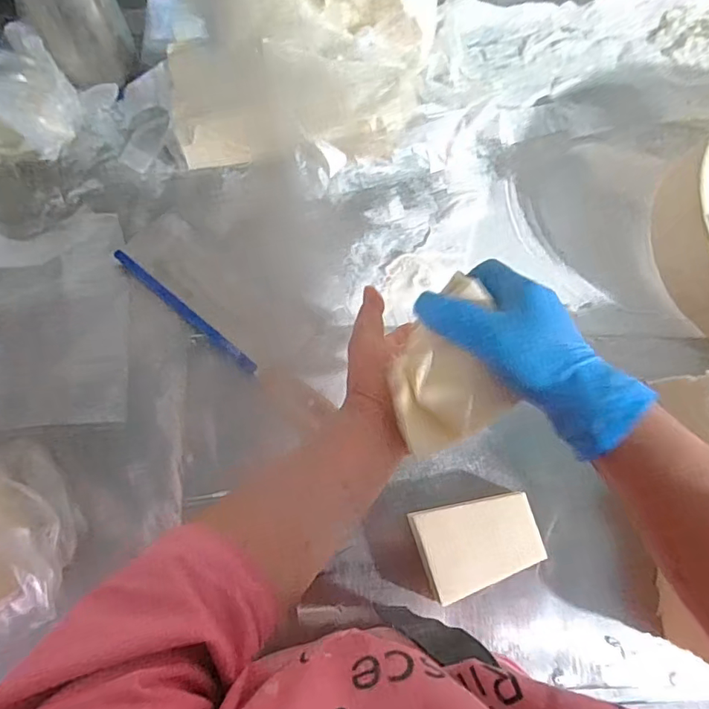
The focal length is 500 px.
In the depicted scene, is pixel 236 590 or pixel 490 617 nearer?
pixel 236 590

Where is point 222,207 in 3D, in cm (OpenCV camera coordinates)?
(-15.0, -16.3, 58.6)

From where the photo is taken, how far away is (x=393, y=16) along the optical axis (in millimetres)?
580

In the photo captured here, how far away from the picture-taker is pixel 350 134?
1.907 feet

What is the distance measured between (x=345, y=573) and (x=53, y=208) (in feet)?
1.68

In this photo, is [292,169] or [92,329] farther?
[292,169]

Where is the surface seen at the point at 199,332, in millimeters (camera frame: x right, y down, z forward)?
(-162, -20, 522)

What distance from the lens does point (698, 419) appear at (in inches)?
18.25

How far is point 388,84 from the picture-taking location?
0.57 metres

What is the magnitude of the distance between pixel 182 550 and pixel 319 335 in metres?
0.31

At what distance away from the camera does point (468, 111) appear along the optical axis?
0.60m

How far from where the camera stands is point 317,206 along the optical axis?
1.940 feet

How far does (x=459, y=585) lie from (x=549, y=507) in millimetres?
124

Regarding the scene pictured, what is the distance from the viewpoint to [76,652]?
209mm

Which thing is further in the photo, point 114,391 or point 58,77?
point 58,77

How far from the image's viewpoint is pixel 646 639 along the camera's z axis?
484 mm

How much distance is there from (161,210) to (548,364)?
46.2cm

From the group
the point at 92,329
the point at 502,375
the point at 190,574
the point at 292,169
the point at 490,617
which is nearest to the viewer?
the point at 190,574

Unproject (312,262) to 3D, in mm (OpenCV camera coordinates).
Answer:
(-47, -98, 572)

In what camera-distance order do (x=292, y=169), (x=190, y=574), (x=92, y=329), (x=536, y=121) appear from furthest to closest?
(x=536, y=121) > (x=292, y=169) > (x=92, y=329) > (x=190, y=574)

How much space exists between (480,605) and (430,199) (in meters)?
0.45

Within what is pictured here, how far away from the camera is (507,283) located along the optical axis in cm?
35.6

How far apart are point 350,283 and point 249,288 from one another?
0.364ft
